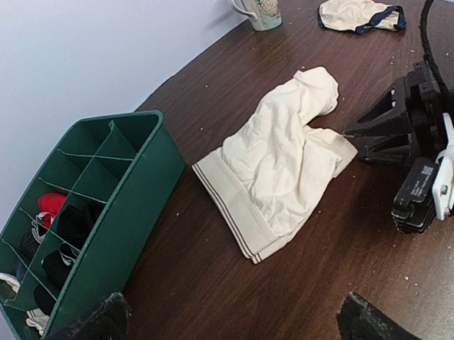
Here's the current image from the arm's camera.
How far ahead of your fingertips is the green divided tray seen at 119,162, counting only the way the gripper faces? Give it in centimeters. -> 22.3 cm
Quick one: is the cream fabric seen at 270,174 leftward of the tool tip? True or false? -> false
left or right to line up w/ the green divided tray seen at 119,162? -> left
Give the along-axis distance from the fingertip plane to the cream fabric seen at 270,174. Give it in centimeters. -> 17.9 cm
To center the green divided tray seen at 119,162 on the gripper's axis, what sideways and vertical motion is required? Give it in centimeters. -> left by 14.3 cm / down by 2.1 cm
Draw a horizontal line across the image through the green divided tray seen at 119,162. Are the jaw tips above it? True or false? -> false
